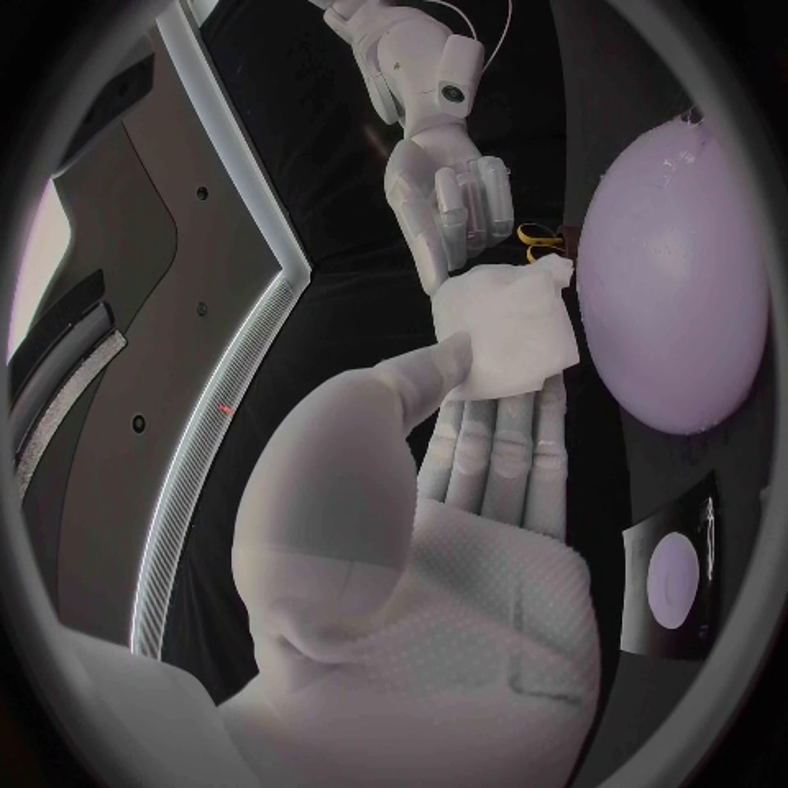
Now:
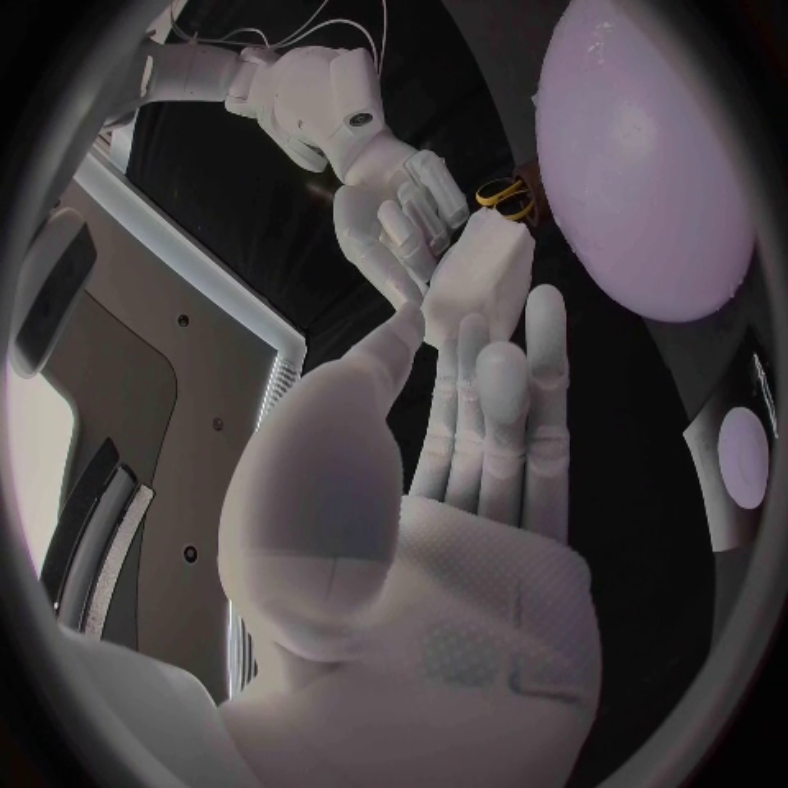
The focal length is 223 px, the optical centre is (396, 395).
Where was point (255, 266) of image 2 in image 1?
[288, 178]
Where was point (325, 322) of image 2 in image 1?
[335, 265]
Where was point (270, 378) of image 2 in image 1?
[266, 290]
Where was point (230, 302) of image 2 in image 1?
[253, 199]
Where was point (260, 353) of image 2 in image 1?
[264, 263]
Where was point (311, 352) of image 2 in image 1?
[313, 285]
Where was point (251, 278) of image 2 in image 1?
[281, 187]
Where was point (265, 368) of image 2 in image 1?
[264, 279]
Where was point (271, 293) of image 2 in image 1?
[295, 210]
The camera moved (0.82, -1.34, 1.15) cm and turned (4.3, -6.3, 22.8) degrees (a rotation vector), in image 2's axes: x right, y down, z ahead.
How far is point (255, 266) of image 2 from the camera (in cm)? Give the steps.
Same point in image 1: (288, 178)
Lens distortion: too large to triangulate
Estimated depth ≈ 109.7 cm
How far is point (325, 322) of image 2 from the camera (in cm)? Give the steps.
Same point in image 1: (335, 265)
Lens distortion: too large to triangulate
Estimated depth ≈ 137.5 cm
